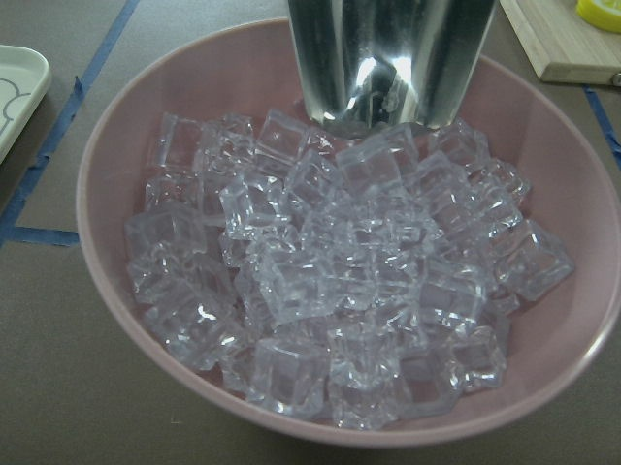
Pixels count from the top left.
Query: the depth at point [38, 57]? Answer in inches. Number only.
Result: 12.8
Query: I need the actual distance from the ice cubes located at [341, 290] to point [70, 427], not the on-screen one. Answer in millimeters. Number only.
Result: 136
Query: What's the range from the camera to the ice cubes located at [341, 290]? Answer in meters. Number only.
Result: 0.183
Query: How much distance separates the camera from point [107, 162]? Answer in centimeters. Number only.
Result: 17.2
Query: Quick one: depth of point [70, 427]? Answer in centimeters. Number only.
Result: 19.9
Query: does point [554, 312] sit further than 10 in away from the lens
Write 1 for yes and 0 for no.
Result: 0
